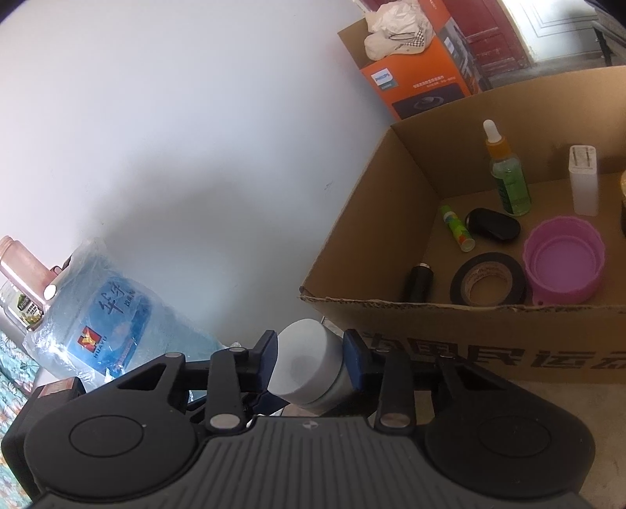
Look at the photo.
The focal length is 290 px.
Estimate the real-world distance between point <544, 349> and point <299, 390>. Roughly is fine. 0.12 meters.
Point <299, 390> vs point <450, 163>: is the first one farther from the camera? No.
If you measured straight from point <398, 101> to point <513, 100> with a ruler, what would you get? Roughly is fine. 1.13 meters.
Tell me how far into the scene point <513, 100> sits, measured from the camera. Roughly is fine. 0.18 meters.
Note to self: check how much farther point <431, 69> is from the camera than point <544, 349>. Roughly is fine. 0.78 meters.
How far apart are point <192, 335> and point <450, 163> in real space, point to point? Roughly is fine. 0.52 meters.
